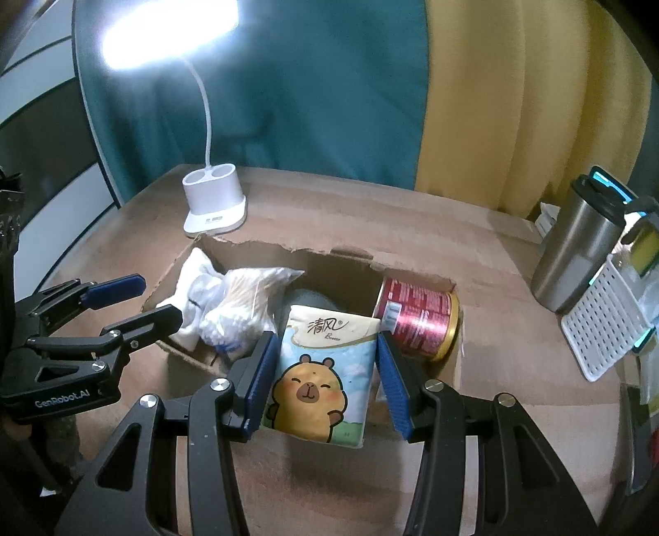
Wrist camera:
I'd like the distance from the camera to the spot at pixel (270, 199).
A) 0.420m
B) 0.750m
A
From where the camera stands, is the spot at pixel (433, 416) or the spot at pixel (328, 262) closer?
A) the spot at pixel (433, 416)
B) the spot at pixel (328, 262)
A
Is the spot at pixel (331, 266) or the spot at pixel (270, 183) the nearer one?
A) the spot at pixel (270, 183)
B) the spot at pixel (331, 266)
B
